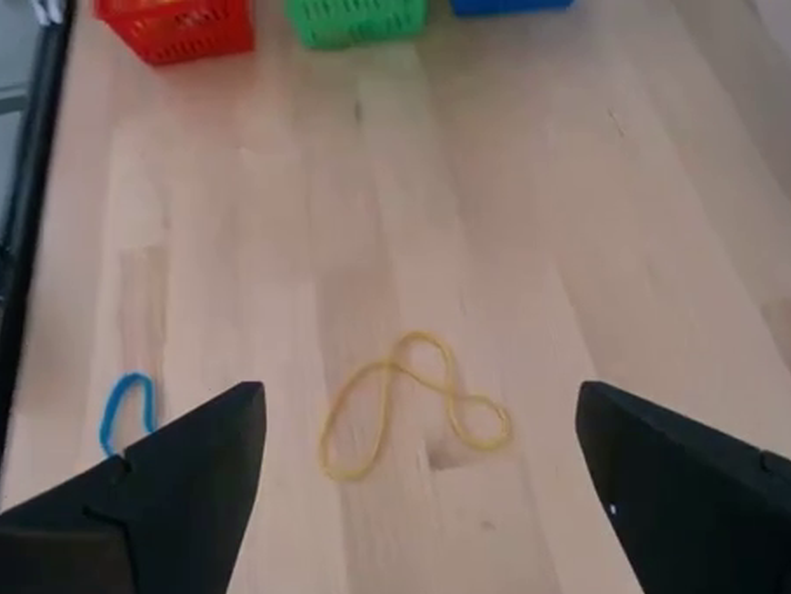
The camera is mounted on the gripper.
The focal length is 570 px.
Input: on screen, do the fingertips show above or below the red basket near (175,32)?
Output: below
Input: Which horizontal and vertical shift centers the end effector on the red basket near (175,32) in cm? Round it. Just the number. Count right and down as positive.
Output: [-16, -10]
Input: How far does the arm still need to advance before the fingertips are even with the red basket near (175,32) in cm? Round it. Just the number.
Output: 37
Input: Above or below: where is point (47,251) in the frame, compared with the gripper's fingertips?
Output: above
